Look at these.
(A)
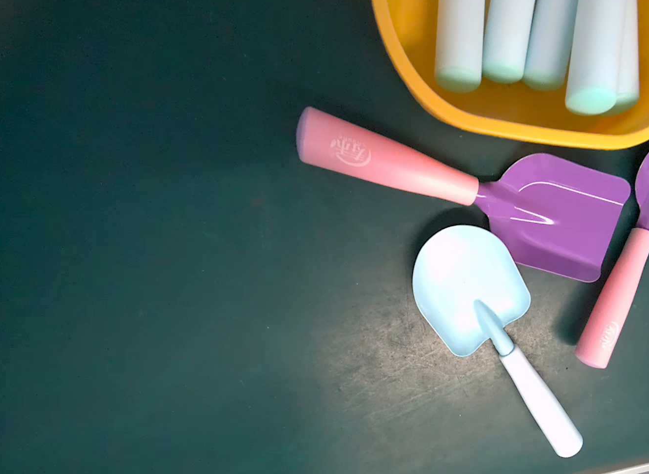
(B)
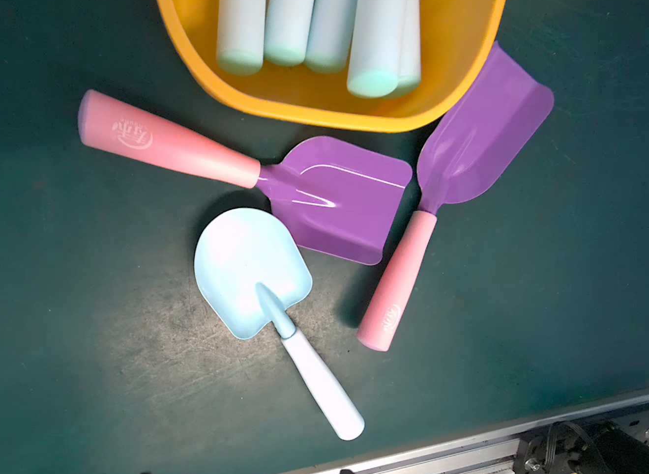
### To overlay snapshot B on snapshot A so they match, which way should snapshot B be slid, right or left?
right

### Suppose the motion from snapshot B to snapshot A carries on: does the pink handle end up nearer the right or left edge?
right

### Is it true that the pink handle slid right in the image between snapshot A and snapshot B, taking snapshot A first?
no

